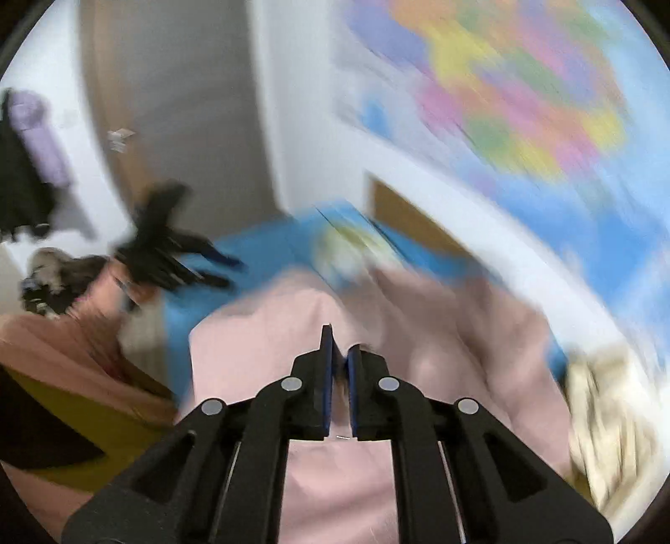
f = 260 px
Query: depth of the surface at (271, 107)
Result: 113.5 centimetres
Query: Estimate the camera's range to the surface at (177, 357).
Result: 36.7 centimetres
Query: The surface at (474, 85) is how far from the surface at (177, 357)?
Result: 62.8 centimetres
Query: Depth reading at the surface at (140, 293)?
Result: 23.5 centimetres
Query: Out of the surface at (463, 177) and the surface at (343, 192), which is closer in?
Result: the surface at (463, 177)
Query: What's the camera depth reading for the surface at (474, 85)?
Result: 25.4 centimetres
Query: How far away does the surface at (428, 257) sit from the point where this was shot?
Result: 50.1 centimetres
